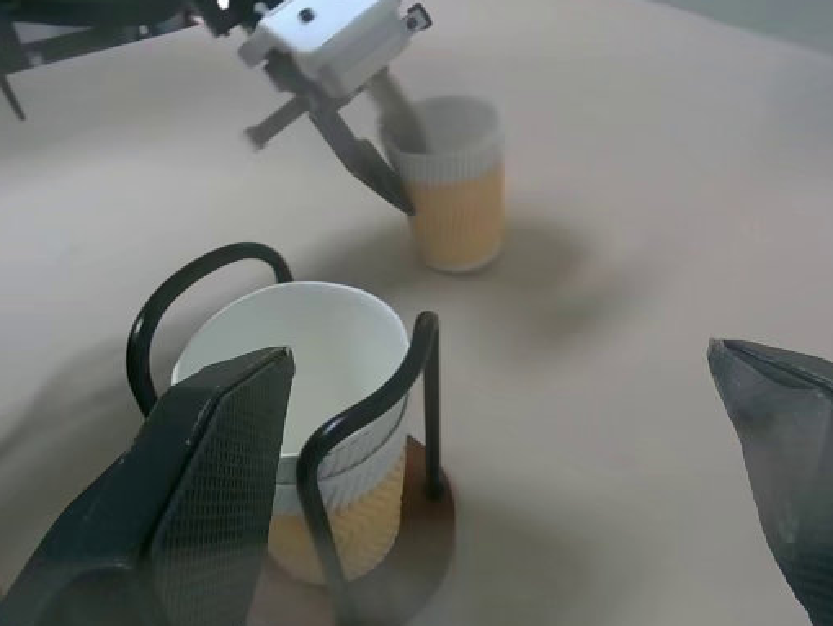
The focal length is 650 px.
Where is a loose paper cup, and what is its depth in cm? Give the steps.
Position in the image: (456, 185)
Endpoints: (410, 195), (504, 170)
Span in the image = sqrt((504 - 410)^2 + (195 - 170)^2) = 97 px
Actual span ≈ 5.5 cm
Depth = focal length * actual span / span in the image = 650 * 5.5 / 97 = 36.9 cm
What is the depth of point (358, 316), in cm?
22.2
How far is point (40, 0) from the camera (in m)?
0.269
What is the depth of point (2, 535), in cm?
28.4
